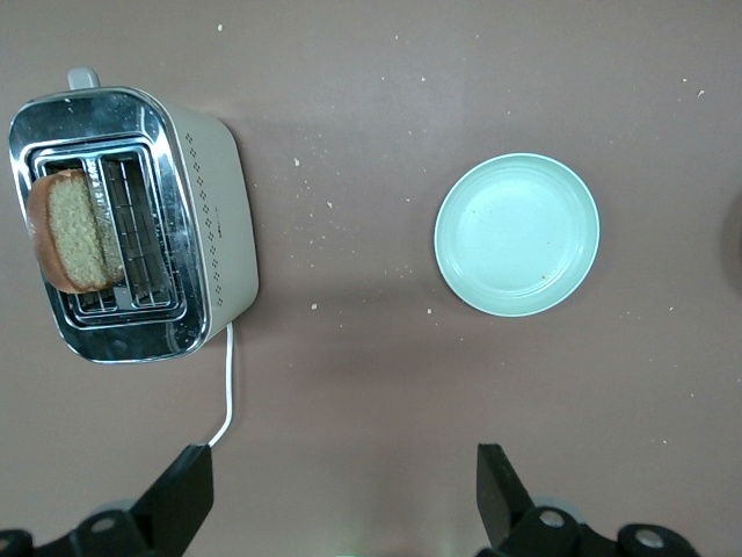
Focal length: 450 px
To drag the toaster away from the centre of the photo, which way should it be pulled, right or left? left
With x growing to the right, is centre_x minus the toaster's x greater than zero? yes
